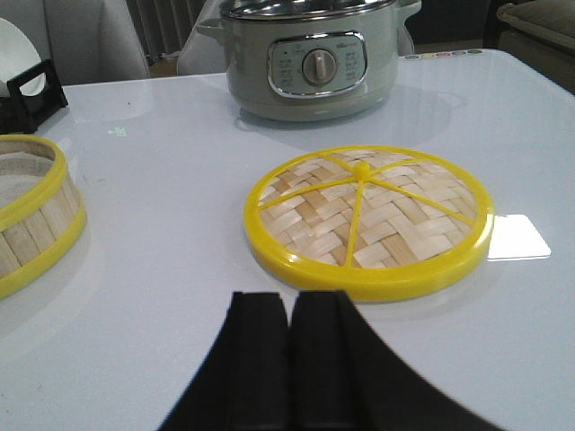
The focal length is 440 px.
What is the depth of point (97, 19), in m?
0.923
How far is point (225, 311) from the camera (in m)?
0.329
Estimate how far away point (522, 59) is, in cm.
142.4
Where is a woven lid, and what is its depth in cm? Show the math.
Pixel: (369, 220)
Endpoints: (244, 211), (491, 234)
Span in pixels = √((491 − 244)² + (234 − 211)²) = 248 px
Actual span ≈ 20.7 cm
Distance from the camera = focal length × actual span ÷ span in pixels = 440 × 20.7 ÷ 248 = 36.7 cm
